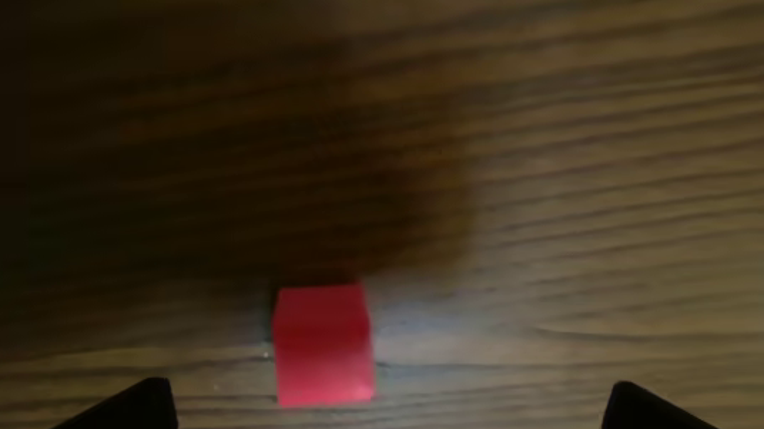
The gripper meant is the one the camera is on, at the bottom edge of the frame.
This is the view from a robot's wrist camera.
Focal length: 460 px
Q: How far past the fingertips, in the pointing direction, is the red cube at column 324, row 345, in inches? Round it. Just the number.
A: 1
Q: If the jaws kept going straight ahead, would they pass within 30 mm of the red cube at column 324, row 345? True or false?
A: True.
